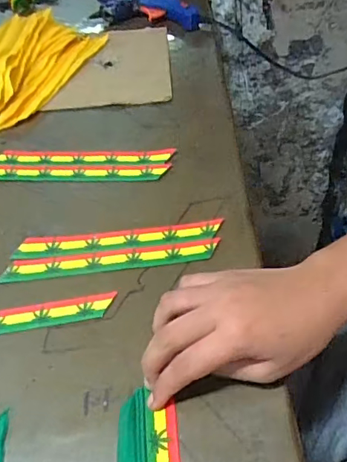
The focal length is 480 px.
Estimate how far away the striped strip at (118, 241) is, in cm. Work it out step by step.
Opposite edges: (16, 249), (219, 229)
Physical span: about 17.4 cm
Span in pixels = sqrt((219 - 16)^2 + (249 - 229)^2) = 204 px
Depth = focal length * physical span / span in pixels = 480 * 17.4 / 204 = 40.9 cm
